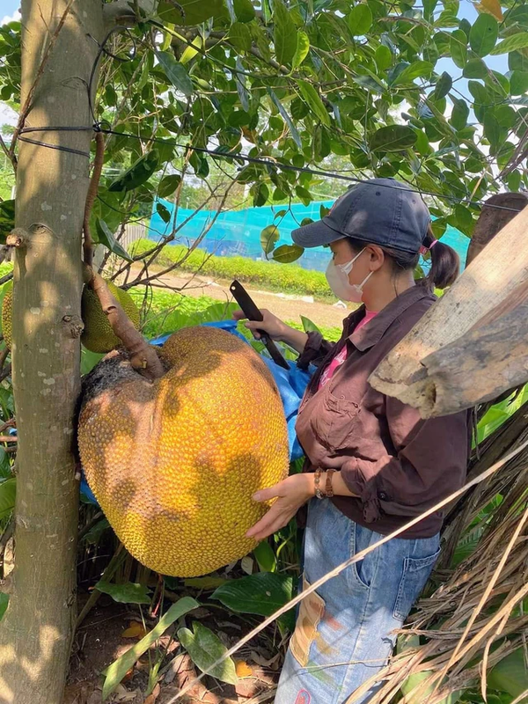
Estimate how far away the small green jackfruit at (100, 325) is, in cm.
110.2
